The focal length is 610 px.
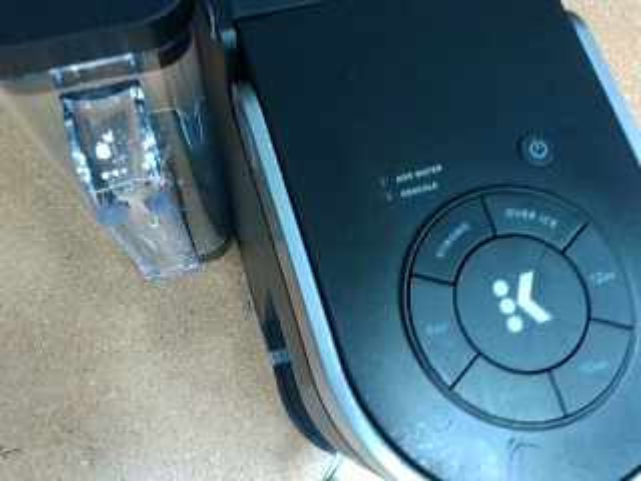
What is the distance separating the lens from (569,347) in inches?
6.85

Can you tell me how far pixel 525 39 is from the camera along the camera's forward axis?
0.202 metres

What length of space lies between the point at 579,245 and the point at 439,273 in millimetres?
44

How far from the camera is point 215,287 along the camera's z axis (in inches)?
18.68

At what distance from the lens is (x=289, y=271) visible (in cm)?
18.2

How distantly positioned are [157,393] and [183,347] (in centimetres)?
3.7

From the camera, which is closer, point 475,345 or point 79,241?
point 475,345

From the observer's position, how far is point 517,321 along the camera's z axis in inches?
6.86

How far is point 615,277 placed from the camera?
0.594 ft

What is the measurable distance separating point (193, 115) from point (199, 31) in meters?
0.049

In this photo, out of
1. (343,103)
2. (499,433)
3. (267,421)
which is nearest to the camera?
(499,433)

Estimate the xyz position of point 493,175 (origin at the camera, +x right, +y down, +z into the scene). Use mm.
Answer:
(50, -20, 187)

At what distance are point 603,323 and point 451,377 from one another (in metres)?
0.048

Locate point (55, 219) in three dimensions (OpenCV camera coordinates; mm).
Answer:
(-211, -16, 474)

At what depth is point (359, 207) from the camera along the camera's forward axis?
0.588 ft

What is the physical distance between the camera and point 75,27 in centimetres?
18.4

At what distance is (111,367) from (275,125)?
32.8cm

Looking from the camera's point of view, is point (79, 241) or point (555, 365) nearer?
point (555, 365)

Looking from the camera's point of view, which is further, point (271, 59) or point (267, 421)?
point (267, 421)

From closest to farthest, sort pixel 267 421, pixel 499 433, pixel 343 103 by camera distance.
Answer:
pixel 499 433
pixel 343 103
pixel 267 421

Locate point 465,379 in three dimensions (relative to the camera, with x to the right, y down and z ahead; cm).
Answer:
(3.7, 3.8, 16.9)

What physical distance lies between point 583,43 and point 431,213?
0.269ft

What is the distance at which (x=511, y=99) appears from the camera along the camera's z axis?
19.5 cm
